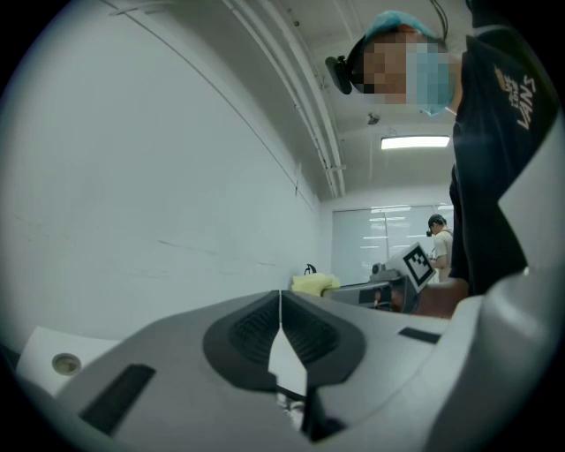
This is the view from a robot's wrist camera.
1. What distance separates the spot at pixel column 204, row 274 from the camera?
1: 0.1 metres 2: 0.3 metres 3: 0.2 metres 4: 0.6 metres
4
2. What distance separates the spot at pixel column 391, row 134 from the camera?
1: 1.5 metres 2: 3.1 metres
1
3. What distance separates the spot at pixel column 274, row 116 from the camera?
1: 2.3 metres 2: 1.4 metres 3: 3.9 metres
2
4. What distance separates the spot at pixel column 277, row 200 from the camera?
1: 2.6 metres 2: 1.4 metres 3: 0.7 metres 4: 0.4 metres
2
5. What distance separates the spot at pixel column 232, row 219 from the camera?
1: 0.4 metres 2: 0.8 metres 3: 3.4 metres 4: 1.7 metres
2
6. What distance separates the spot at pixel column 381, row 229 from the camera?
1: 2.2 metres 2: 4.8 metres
1
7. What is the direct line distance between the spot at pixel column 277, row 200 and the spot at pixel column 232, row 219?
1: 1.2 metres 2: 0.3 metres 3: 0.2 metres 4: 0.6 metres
4
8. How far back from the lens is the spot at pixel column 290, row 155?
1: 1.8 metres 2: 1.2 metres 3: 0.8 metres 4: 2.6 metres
1
